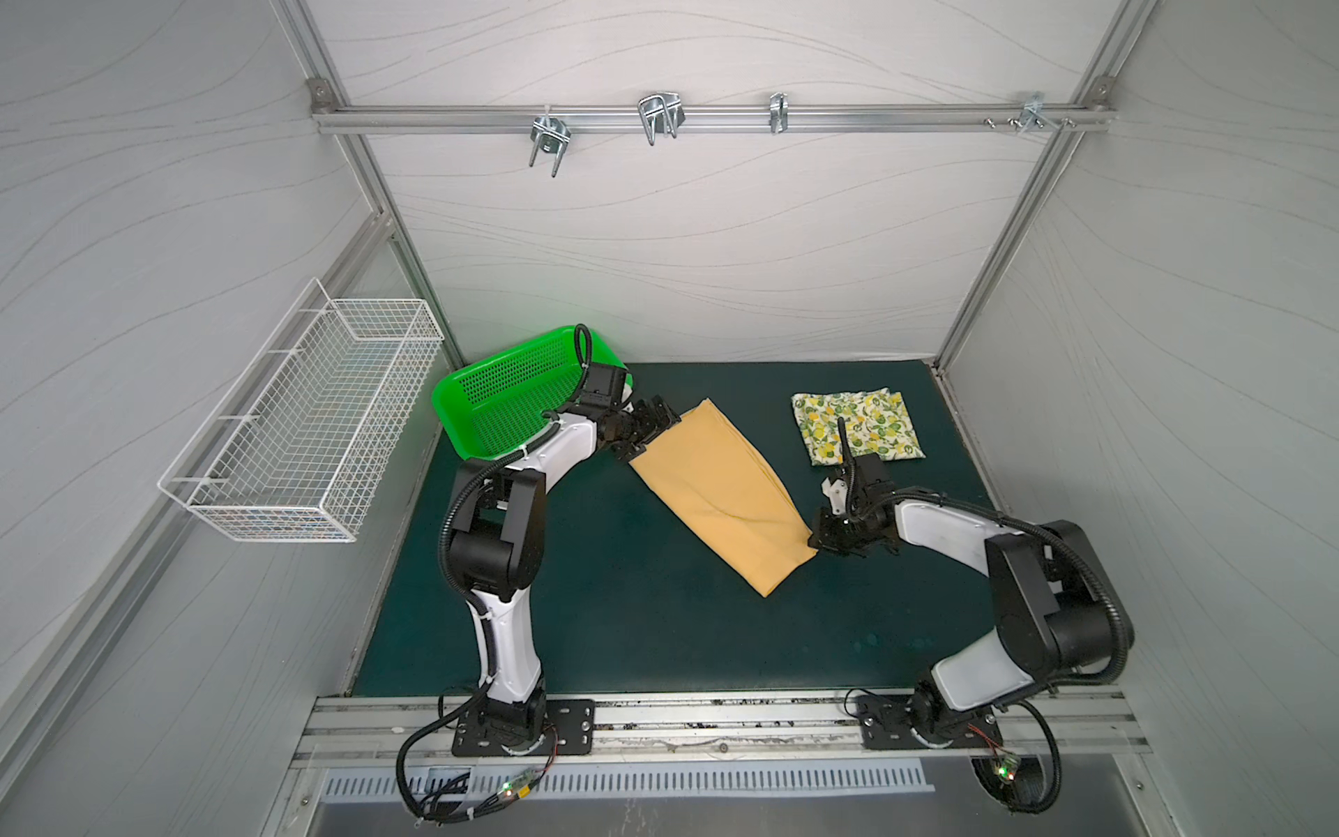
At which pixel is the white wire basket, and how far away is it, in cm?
(335, 393), 75.6 cm
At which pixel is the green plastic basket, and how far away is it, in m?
(494, 407), 1.143 m
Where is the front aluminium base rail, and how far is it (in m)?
(1042, 732), 0.720 m
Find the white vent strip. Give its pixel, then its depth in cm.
(794, 777), 71.7 cm
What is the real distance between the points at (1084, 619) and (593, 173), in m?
0.923
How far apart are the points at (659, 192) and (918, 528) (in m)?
0.711
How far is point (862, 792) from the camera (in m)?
0.712
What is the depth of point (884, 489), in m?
0.768
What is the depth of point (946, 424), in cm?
114.0
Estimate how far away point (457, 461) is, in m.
0.957
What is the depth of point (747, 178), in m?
0.912
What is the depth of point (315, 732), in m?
0.761
